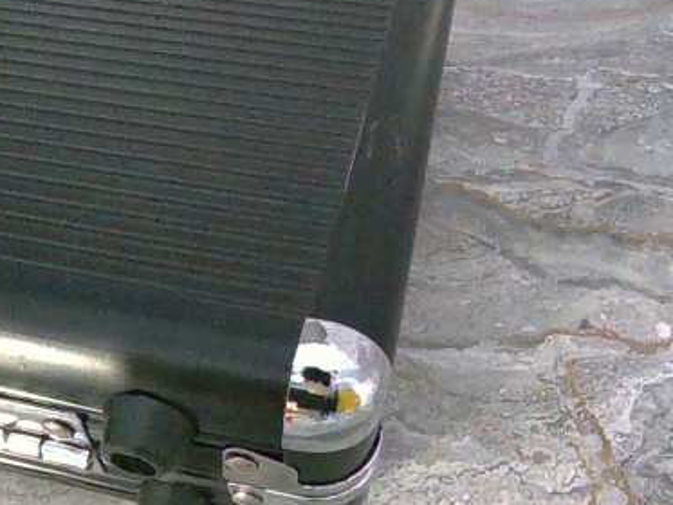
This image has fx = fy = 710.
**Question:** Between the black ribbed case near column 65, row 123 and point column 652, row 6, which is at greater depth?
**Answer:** Comparing point column 652, row 6 and the black ribbed case near column 65, row 123, the more distant object is point column 652, row 6.

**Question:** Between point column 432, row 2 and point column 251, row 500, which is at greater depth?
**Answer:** Comparing point column 251, row 500 and point column 432, row 2, the more distant object is point column 432, row 2.

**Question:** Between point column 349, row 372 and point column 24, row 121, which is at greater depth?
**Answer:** Comparing point column 24, row 121 and point column 349, row 372, the more distant object is point column 24, row 121.

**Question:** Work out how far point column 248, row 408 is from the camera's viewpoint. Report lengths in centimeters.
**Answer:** From the viewpoint of this photo, point column 248, row 408 is 10.5 cm away.

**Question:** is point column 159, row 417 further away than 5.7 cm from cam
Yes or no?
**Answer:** Yes.

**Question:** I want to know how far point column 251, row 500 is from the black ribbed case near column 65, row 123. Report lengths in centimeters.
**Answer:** In the real scene, point column 251, row 500 and the black ribbed case near column 65, row 123 are separated by 8.0 cm, point to point.

